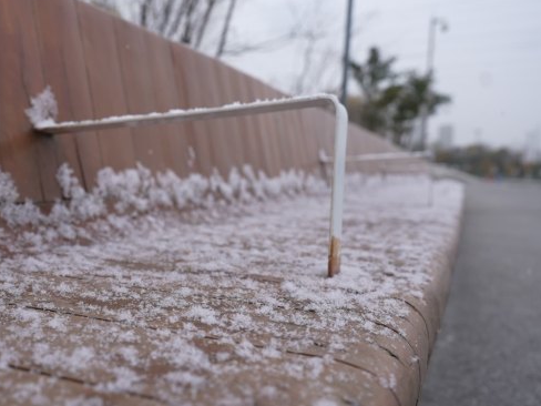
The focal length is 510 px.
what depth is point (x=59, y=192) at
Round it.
0.84 meters

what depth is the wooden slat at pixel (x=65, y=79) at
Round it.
0.88 meters

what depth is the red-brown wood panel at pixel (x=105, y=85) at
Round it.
0.97 meters

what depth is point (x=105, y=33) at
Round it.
0.99 meters

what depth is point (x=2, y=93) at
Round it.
0.77 meters

